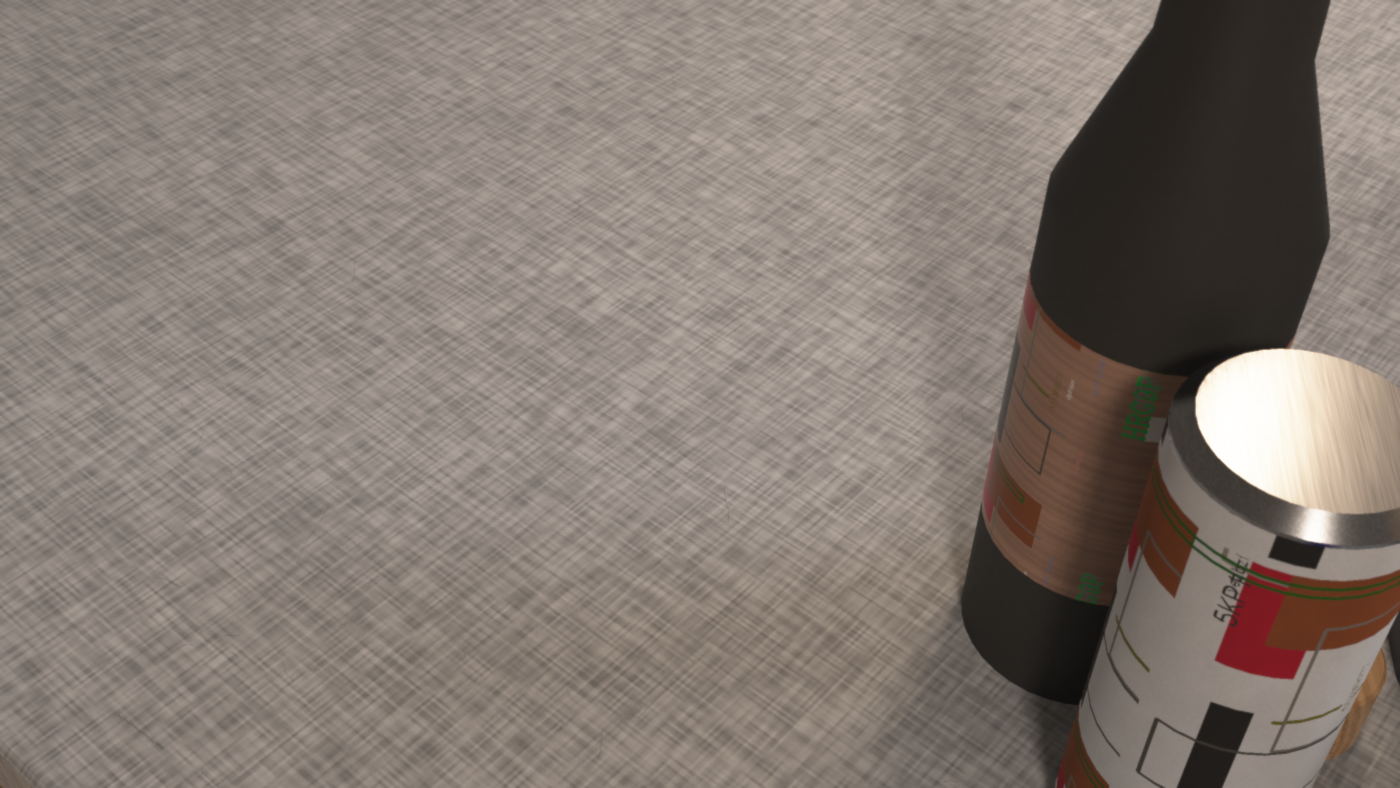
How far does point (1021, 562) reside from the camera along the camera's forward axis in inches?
15.61

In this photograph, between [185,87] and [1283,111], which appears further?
[185,87]

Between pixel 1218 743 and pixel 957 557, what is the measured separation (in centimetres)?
13.4

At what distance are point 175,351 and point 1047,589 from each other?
11.23 inches

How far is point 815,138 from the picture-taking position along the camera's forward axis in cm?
61.2

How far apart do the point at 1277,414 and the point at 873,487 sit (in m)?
0.182

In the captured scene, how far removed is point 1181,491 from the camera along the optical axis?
30.2 cm

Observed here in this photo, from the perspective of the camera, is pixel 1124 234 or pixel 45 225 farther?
pixel 45 225

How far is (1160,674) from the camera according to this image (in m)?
0.326

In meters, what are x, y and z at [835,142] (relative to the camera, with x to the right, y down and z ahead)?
(0.052, -0.096, 0.610)

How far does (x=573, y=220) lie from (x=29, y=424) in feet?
0.631

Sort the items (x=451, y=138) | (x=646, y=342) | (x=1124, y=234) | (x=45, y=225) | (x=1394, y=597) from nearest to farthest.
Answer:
1. (x=1394, y=597)
2. (x=1124, y=234)
3. (x=646, y=342)
4. (x=45, y=225)
5. (x=451, y=138)

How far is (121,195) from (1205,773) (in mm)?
420

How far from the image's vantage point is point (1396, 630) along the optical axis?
43.1 cm

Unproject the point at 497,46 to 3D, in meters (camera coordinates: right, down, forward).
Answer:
(-0.083, -0.142, 0.656)

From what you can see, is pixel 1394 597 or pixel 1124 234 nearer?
pixel 1394 597

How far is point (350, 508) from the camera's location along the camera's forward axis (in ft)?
1.518

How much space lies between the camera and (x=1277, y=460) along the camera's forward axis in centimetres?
29.5

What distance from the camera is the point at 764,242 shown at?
56.2cm

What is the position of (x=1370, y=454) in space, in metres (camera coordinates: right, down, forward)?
(0.124, 0.011, 0.297)

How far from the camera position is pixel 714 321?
1.737ft

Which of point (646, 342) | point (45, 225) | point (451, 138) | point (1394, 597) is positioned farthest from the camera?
point (451, 138)

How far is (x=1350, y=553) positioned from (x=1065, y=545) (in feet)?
0.332
